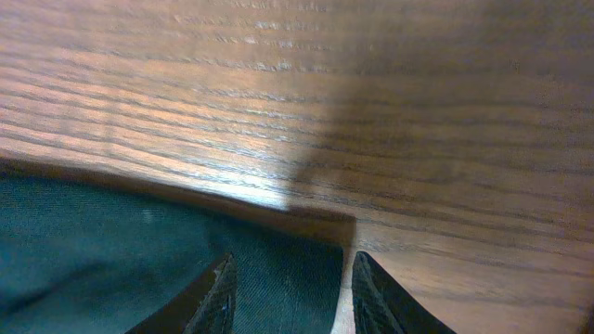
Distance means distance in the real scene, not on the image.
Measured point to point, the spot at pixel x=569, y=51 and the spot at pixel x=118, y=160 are 18.1 cm apart.
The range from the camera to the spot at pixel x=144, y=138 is 13.2 cm.
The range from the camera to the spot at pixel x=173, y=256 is 13.3 cm.
